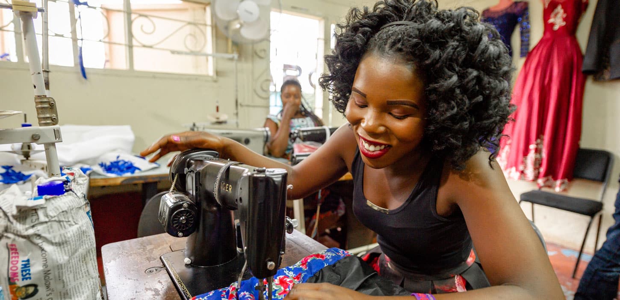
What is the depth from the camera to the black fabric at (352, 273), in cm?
74.4
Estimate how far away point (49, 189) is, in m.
0.51
